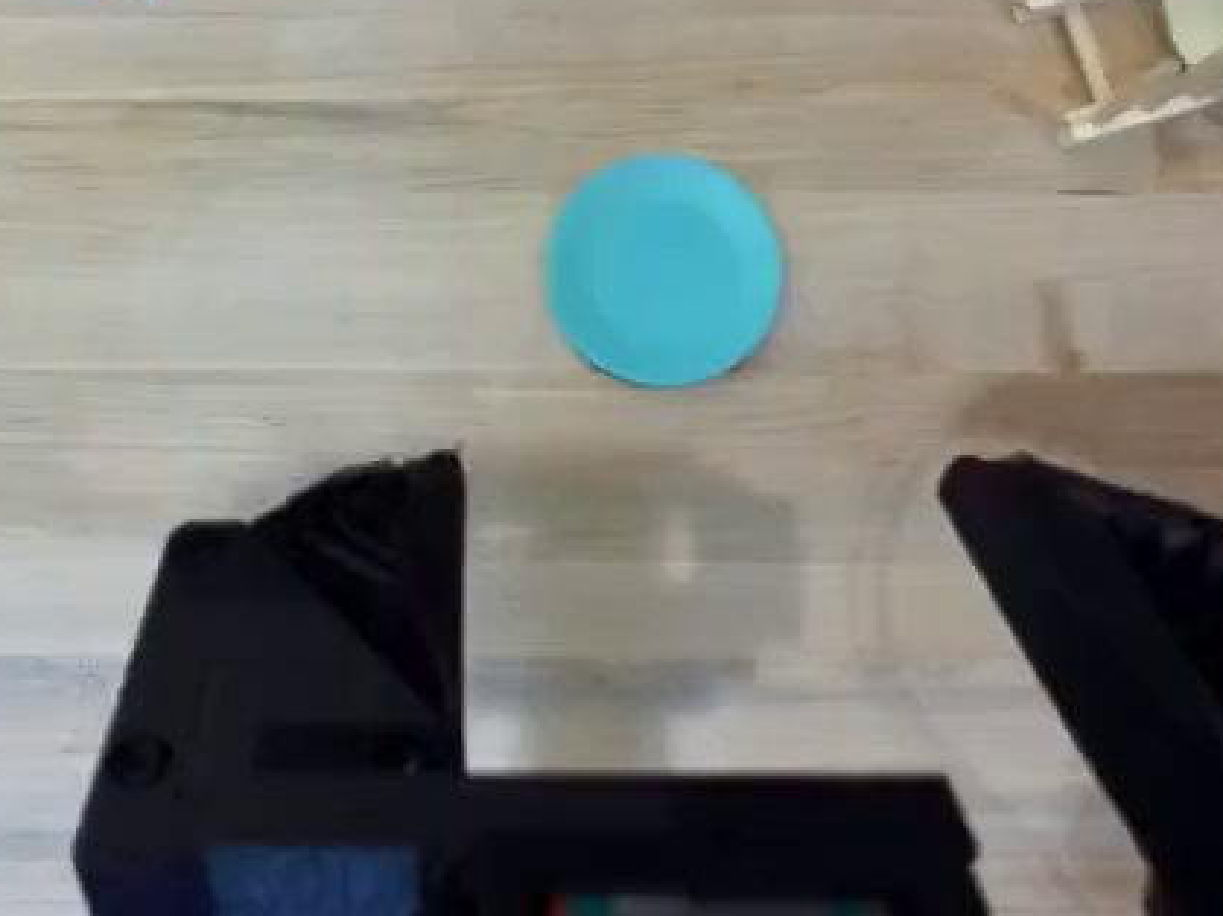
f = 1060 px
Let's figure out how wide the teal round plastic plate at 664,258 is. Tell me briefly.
Roughly 11.4 cm.
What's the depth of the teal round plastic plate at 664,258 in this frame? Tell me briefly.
Maybe 51.7 cm.
